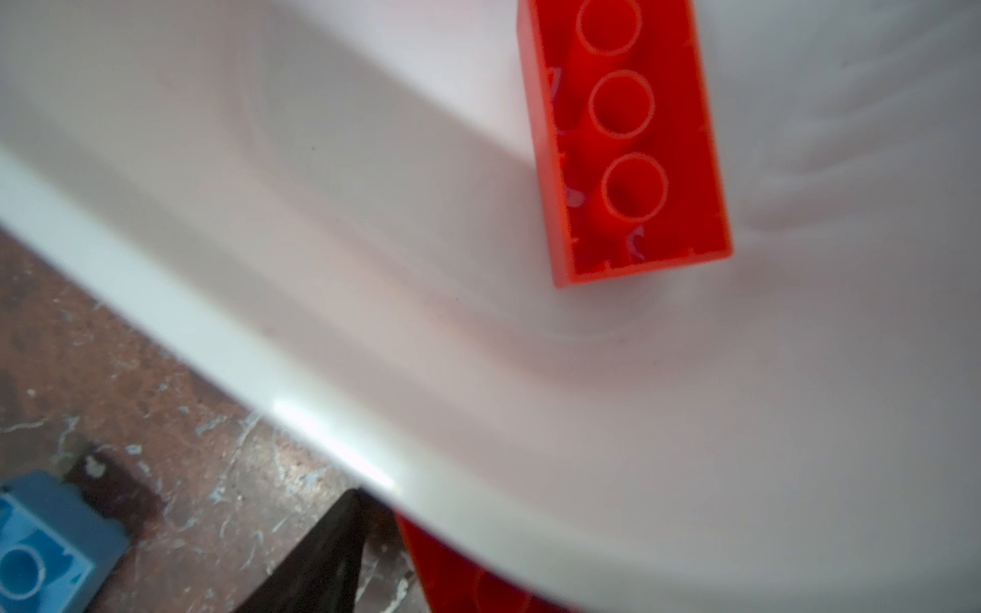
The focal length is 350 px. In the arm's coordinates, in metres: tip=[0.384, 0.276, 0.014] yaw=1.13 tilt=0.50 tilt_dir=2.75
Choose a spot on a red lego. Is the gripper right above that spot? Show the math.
Red lego: pixel (450, 573)
Where the gripper would land: (473, 505)
Gap right in the image ≈ -0.005 m
Gap up in the image ≈ -0.007 m
Image right, in the arm's axes = (cos(yaw), sin(yaw)) = (cos(1.13), sin(1.13)) = (0.427, 0.904)
Image up, in the arm's axes = (-sin(yaw), cos(yaw)) = (-0.904, 0.427)
Move = gap right * image right + gap up * image up = -0.005 * (0.427, 0.904) + (-0.007) * (-0.904, 0.427) = (0.004, -0.008) m
Goal = tip + move = (0.384, 0.276) + (0.004, -0.008) = (0.388, 0.268) m
Distance to move = sqrt(0.004^2 + (-0.008)^2) = 0.009 m
Lined up (within 0.02 m)? 0.009 < 0.02, so yes
